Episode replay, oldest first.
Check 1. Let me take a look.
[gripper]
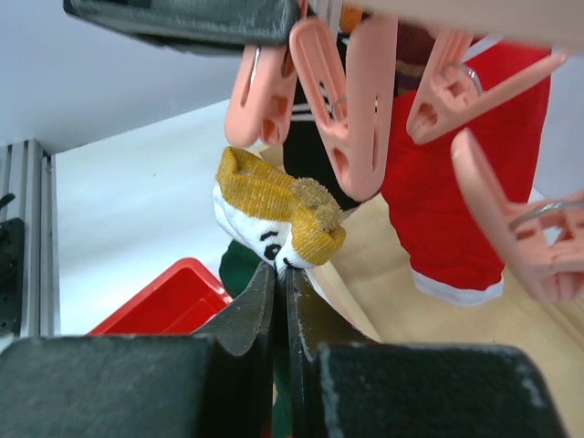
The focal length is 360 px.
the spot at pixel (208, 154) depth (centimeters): 63.0
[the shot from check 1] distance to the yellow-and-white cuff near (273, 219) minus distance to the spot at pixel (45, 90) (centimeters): -50.3
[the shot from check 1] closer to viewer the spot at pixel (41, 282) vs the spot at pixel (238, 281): spot at pixel (238, 281)
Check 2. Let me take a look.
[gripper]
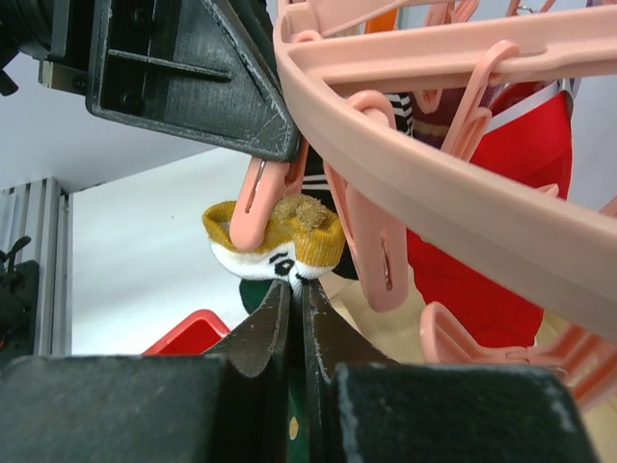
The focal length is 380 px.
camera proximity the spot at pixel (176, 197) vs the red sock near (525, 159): red sock near (525, 159)
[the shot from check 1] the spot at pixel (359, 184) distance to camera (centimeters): 12.5
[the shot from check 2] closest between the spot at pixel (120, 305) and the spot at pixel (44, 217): spot at pixel (120, 305)
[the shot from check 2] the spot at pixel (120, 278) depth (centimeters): 56.3
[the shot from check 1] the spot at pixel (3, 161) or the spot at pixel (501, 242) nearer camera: spot at pixel (501, 242)
